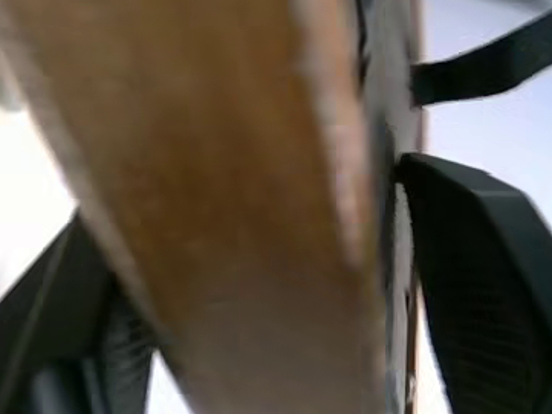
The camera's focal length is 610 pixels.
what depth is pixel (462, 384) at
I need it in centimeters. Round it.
8 centimeters

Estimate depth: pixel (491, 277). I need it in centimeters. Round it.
7 centimeters

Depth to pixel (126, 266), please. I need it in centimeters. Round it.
6 centimeters

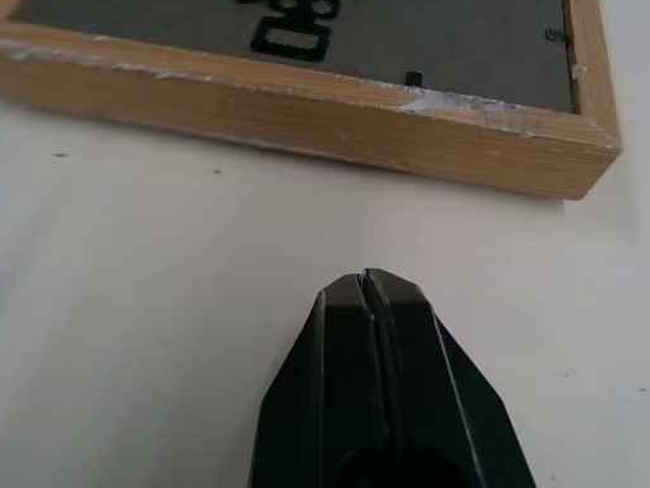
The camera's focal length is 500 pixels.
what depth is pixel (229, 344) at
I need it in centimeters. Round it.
11 centimeters

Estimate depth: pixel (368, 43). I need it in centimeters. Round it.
13 centimeters

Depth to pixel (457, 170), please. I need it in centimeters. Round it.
13 centimeters

